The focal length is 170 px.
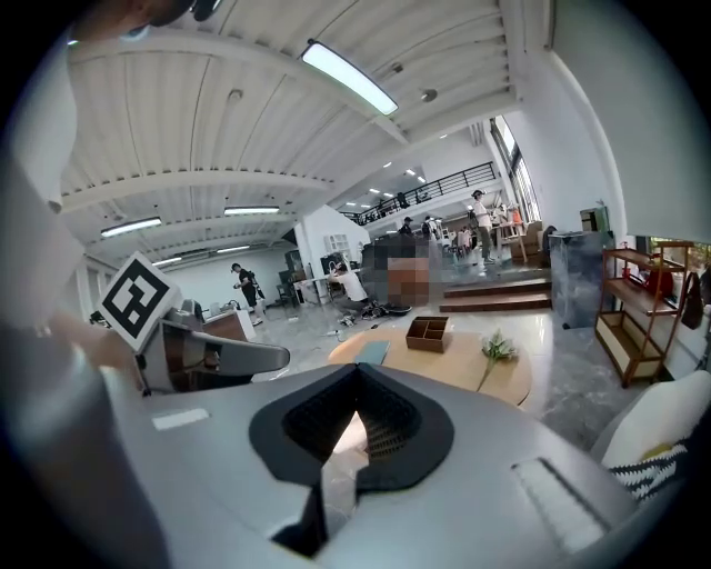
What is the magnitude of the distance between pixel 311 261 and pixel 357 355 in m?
4.192

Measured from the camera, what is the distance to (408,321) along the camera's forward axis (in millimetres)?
2132

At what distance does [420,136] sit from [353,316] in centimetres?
312.1

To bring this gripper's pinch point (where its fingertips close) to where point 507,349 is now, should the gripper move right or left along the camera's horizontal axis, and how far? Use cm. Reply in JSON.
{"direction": "right", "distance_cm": 56.7}

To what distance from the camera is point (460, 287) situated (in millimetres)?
2276

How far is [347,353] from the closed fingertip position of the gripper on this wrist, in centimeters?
88.5

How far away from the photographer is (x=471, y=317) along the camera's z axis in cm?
173.0

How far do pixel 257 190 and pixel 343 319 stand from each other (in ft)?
9.841

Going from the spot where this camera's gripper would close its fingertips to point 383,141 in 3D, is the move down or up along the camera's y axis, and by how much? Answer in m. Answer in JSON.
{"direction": "up", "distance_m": 2.406}

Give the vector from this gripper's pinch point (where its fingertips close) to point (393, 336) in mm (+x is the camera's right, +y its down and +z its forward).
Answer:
(227, 281, 872)

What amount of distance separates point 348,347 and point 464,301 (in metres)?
1.787

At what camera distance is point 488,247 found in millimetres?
2905

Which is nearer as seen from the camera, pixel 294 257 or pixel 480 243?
pixel 480 243

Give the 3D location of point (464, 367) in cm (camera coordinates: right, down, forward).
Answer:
(42.2, 33.8, 55.0)

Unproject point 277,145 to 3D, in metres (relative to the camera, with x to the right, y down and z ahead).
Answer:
(-1.136, -1.924, 1.832)

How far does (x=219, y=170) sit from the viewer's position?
1.805m

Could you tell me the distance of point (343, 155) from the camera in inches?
99.13

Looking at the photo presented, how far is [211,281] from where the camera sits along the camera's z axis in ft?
13.729

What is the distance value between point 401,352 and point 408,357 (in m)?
0.055

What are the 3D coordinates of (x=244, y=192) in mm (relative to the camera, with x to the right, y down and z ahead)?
(-2226, -1750, 2705)

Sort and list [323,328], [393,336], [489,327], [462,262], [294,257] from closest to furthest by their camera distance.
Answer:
[393,336] → [489,327] → [323,328] → [462,262] → [294,257]

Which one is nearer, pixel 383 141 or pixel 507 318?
pixel 507 318

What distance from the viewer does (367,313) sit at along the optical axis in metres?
2.746

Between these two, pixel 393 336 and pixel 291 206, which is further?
pixel 291 206

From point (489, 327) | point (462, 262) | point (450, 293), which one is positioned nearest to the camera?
point (489, 327)

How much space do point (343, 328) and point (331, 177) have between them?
3019mm

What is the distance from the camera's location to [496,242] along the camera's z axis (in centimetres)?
287.5
